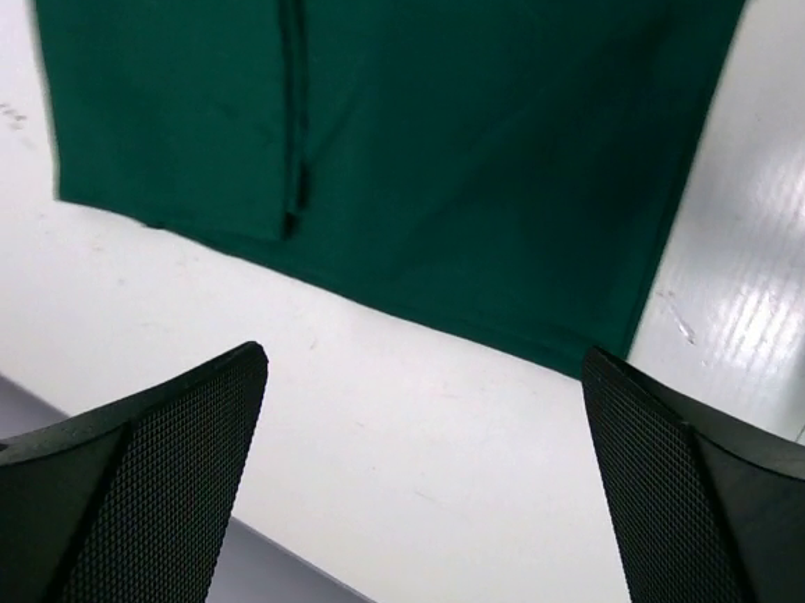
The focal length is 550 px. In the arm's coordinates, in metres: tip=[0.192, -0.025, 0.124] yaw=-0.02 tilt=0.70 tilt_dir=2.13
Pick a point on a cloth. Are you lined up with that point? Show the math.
Cloth: at (450, 141)
Where the gripper would land, going straight down: (540, 258)
Error right in the picture: about -0.045 m
Error up in the picture: about 0.052 m
Picture right, in the arm's axes = (cos(yaw), sin(yaw)) = (cos(-0.02), sin(-0.02)) = (1.000, -0.020)
Picture up, in the arm's axes = (-sin(yaw), cos(yaw)) = (0.020, 1.000)
Move = error right * picture right + error up * picture up = -0.045 * (1.000, -0.020) + 0.052 * (0.020, 1.000) = (-0.044, 0.053) m
Goal = tip + move = (0.192, -0.025) + (-0.044, 0.053) = (0.148, 0.028) m
Length of the move = sqrt((-0.044)^2 + 0.053^2) = 0.069 m
Lined up (within 0.02 m)? 0.069 >= 0.02, so no
